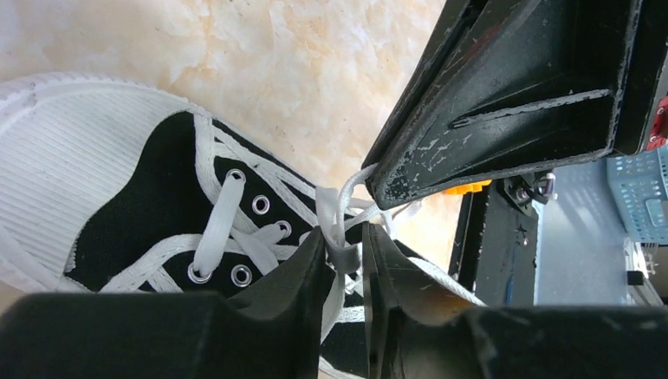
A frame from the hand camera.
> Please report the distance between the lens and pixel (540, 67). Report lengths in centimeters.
Somewhere near 11.5 centimeters.
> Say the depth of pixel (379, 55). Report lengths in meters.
It's about 0.314 meters away.
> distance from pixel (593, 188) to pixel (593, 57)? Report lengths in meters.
0.666 meters
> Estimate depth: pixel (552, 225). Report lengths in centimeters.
The depth is 48.9 centimeters.
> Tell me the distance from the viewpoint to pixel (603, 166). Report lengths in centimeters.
Estimated at 71.4 centimeters.
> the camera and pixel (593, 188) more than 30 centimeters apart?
Yes.
